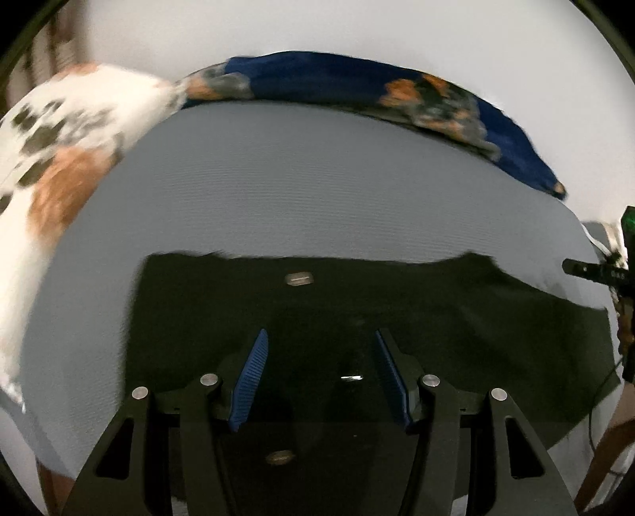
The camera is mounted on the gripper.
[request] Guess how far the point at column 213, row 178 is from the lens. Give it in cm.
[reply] The depth is 25.2 centimetres.
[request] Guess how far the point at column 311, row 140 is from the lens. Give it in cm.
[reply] The depth is 31.7 centimetres.
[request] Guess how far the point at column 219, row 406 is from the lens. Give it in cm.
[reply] The depth is 6.6 centimetres.
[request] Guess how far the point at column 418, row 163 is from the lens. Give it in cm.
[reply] The depth is 33.2 centimetres.
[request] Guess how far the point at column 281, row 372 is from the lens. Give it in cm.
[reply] The depth is 13.6 centimetres.
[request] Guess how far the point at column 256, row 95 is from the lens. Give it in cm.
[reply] The depth is 36.4 centimetres.
